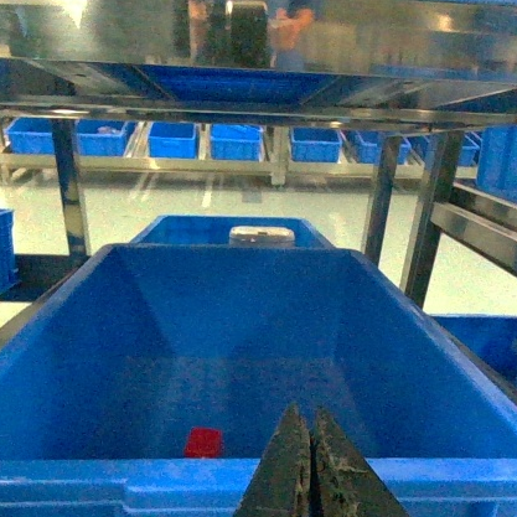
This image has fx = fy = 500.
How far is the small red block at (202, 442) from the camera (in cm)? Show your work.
Real size ≈ 3.5 cm
Edge pixels: (186, 442), (222, 442)
Apparent size = 222 - 186 = 36 px
Depth = focal length · real size / apparent size = 500 · 3.5 / 36 = 48.6 cm
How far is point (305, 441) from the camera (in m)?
0.085
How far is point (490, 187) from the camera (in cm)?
109.8
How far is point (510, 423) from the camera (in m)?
0.302
